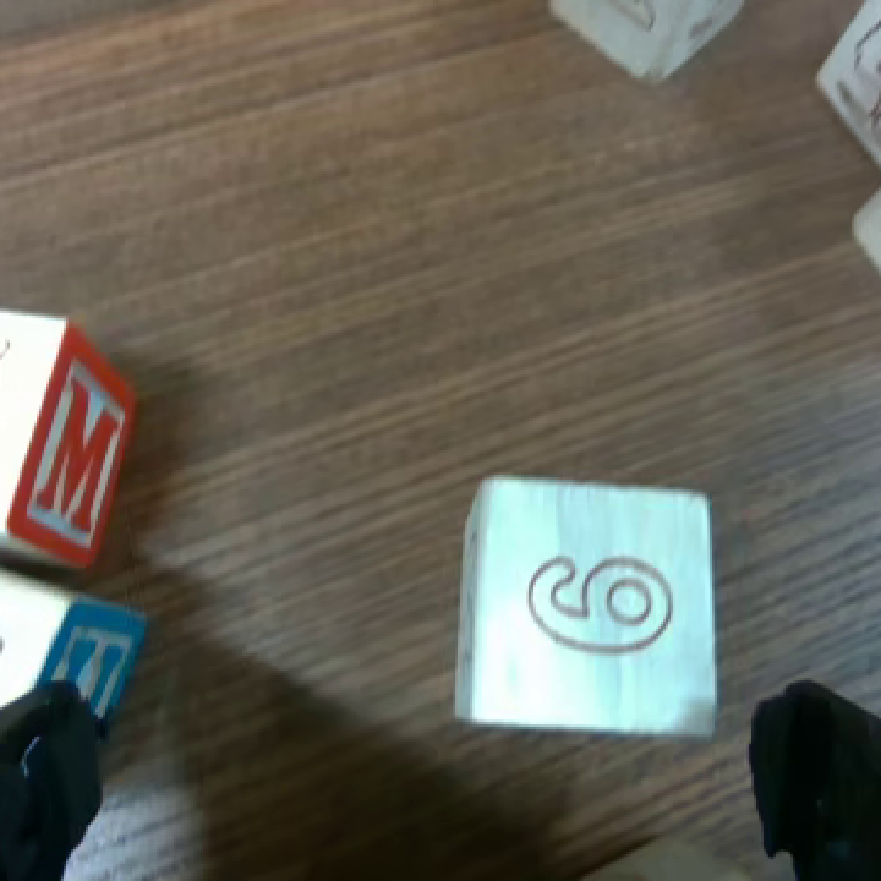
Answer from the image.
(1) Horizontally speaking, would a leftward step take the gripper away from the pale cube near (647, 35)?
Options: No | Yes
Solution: Yes
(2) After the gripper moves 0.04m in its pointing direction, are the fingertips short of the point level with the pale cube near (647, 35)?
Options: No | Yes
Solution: Yes
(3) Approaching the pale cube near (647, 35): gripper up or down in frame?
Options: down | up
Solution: up
